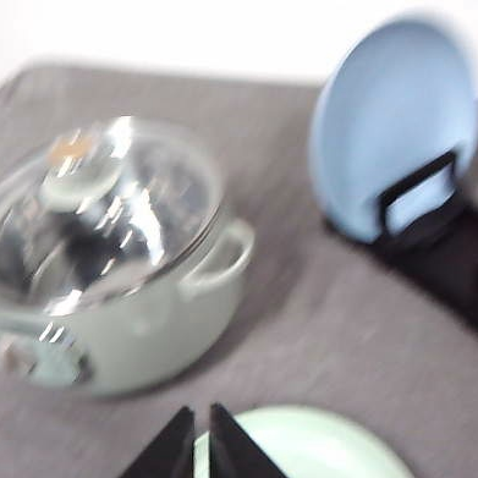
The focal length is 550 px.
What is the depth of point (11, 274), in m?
0.53
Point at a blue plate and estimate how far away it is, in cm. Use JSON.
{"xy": [400, 103], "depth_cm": 54.7}
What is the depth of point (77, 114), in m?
0.91
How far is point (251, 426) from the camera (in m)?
0.45
